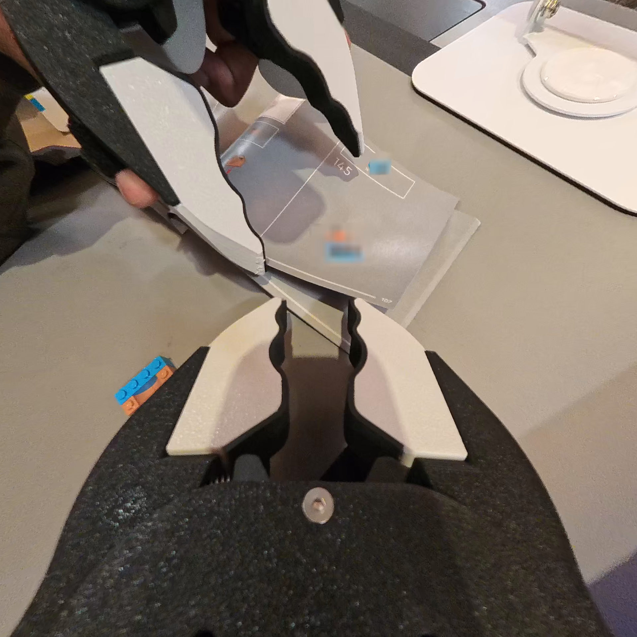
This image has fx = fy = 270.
Give me the depth of point (340, 284). Use centimetres. Format: JSON
Answer: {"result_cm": 15.7}
For this image, determine the depth of point (569, 456). Use centimetres. Format: JSON
Answer: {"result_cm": 13.0}
How far are point (423, 180) and point (303, 218) from each other (centimetres)? Format: JSON
Answer: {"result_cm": 9.4}
Can you tell me which is farther away, point (303, 218) or point (224, 408)? Format: JSON
Answer: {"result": "point (303, 218)"}
At what distance from the camera does point (599, 275) appear (centimetres)? Format: JSON
Answer: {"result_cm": 16.0}
In this photo, does point (423, 180) lie less than 9 cm from the point the shot was taken from? Format: JSON
Answer: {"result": false}
Where along the depth axis is point (316, 442), counting from the camera (centimetres)? Format: JSON
Answer: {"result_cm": 14.5}
